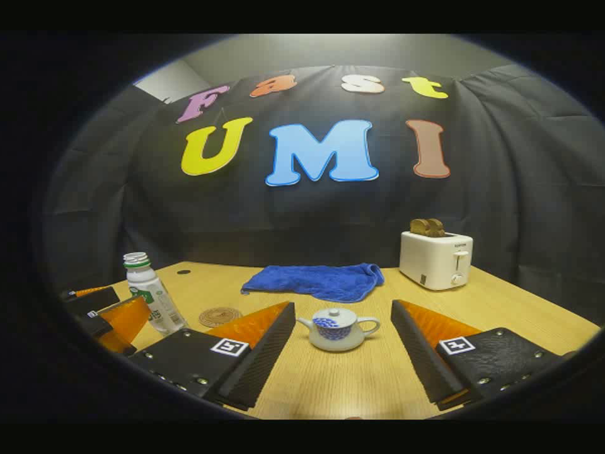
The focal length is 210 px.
Comparing how far the small white teapot at (337, 327) and the surface at (333, 192) are from the camera, the farther is the surface at (333, 192).
Comparing how far the table at (367, 384) and the blue towel at (317, 280) are from the camera, the farther is the blue towel.
Comparing how far the surface at (266, 284) and the white toaster at (435, 258) are from the camera, the farther is the surface at (266, 284).
Comparing how far the surface at (382, 177) and the surface at (229, 179) are from the camera, the farther is the surface at (229, 179).
Comparing how far the surface at (283, 176) and the bottle at (154, 301) are from the camera, the farther is the surface at (283, 176).
Comparing how far the surface at (448, 278) and the surface at (317, 345) are from the camera, the farther is the surface at (448, 278).
A string stretched from the bottle at (154, 301) to the small white teapot at (337, 327) would measure 23.5 cm.
Going straight from the white toaster at (435, 258) to the blue towel at (317, 280) covers 30.2 cm.
